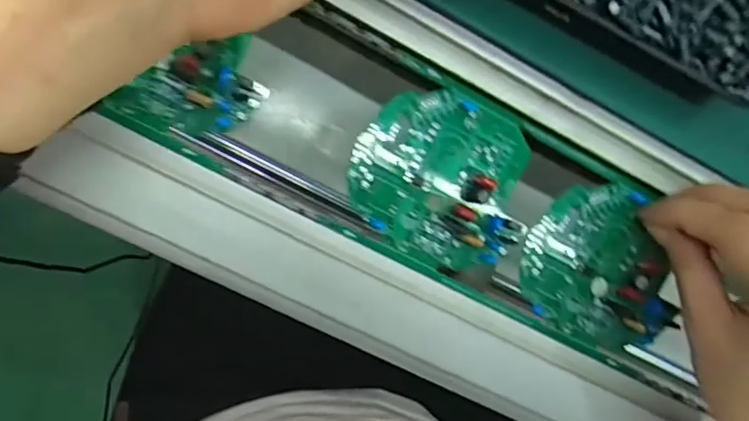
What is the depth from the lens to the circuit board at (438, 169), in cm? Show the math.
Edges: (347, 168), (525, 168)
Actual size across the view ≈ 9.0 cm
Size in pixels = 525 - 347 = 178 px
Focal length ≈ 560 px
Depth = focal length * actual size / size in pixels = 560 * 9.0 / 178 = 28.3 cm
